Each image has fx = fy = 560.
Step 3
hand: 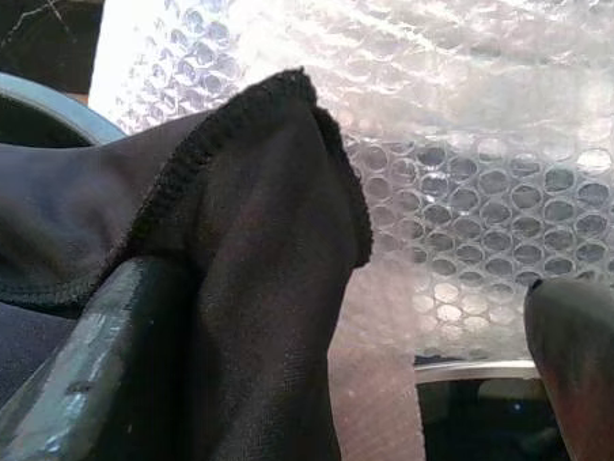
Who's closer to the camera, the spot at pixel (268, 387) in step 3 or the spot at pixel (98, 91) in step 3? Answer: the spot at pixel (268, 387) in step 3
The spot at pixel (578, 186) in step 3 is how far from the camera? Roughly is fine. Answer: approximately 16cm
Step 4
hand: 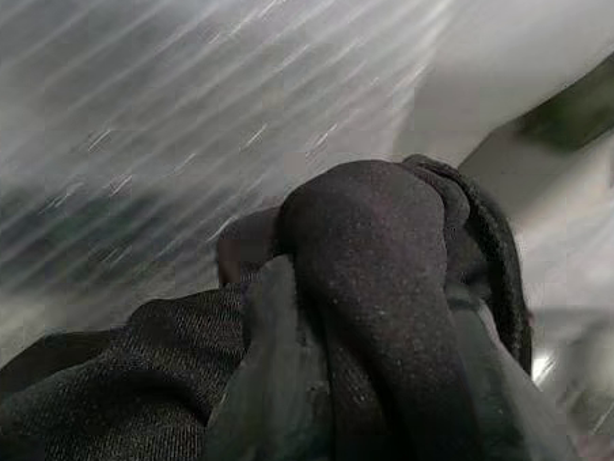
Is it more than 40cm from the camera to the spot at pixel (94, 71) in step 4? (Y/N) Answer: N
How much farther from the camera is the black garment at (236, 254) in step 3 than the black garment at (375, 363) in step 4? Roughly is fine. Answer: 2cm
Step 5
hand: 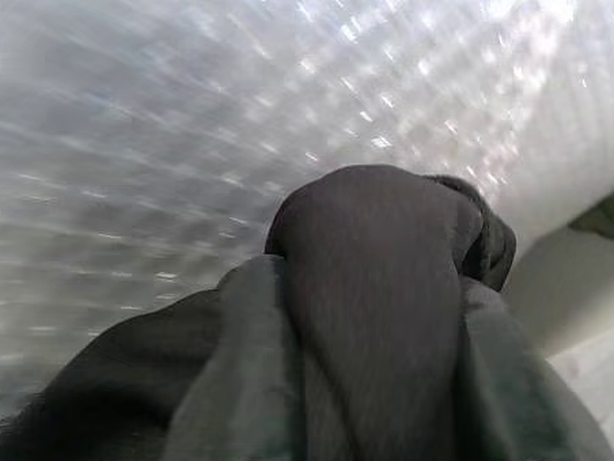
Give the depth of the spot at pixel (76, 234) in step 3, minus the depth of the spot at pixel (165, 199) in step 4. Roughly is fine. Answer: -7cm
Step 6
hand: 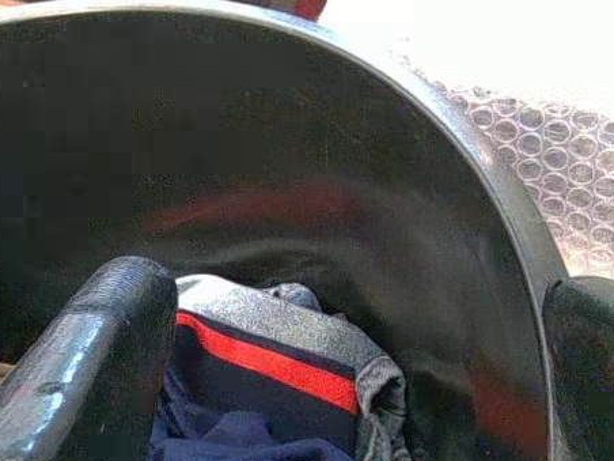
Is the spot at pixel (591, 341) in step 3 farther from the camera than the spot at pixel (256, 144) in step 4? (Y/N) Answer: N
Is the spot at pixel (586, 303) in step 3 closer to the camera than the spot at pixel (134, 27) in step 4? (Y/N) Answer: Y
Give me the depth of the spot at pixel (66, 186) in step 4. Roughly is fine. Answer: approximately 17cm
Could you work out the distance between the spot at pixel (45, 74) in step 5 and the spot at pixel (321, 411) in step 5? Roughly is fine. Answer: approximately 7cm
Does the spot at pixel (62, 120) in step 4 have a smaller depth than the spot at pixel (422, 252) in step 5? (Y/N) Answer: N
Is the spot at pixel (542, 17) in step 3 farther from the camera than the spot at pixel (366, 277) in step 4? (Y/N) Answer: Y
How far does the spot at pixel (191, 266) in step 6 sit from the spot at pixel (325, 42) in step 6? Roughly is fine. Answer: approximately 16cm
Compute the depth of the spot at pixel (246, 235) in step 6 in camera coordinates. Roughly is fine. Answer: approximately 29cm
